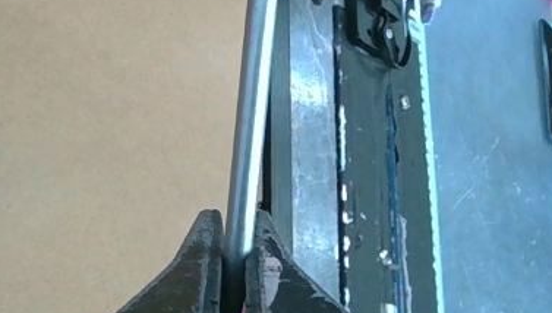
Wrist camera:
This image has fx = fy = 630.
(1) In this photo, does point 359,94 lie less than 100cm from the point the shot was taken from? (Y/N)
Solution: Y
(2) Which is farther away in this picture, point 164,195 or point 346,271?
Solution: point 346,271
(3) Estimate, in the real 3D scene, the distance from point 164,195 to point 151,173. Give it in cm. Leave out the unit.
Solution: 1.2
